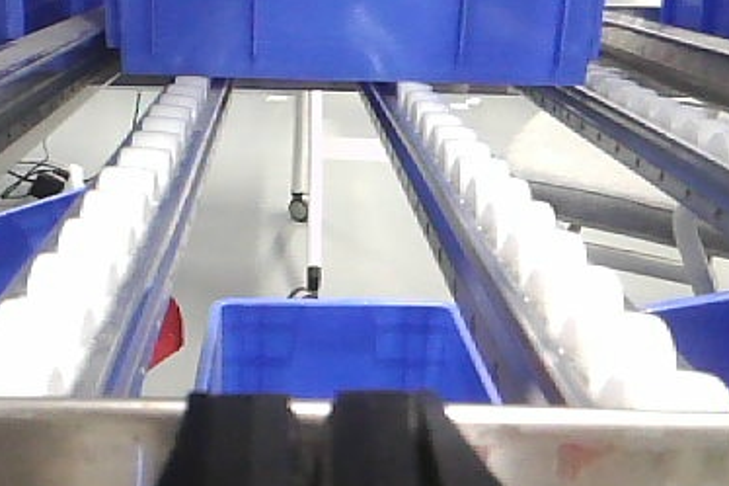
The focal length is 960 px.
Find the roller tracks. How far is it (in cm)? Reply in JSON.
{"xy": [482, 211], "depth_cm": 40.0}
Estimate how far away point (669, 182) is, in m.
0.552
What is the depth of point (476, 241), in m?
0.381
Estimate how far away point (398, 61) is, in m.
0.654
